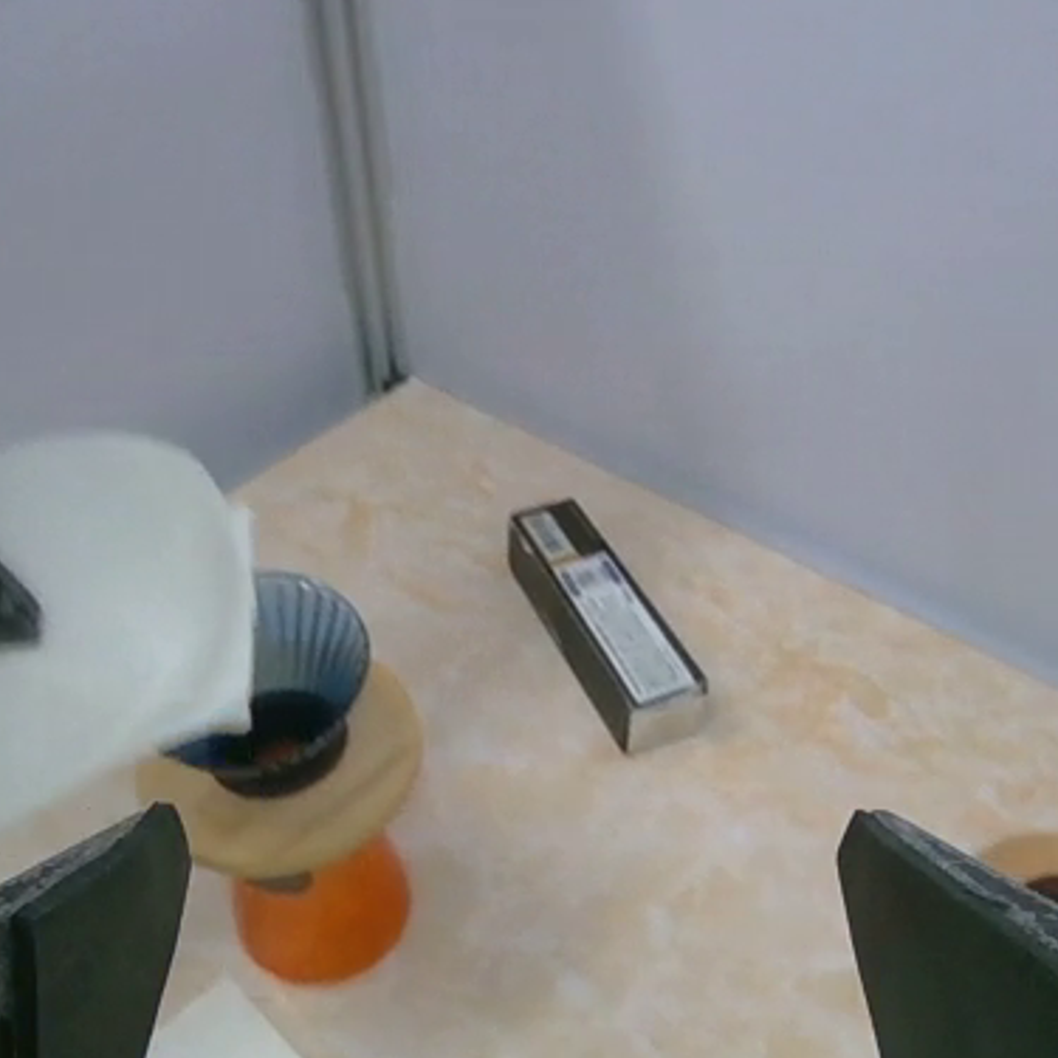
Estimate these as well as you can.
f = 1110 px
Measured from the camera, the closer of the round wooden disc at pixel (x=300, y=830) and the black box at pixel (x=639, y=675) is the round wooden disc.
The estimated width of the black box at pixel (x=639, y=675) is 0.062 metres.
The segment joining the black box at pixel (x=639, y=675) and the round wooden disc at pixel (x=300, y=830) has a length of 0.253 metres.
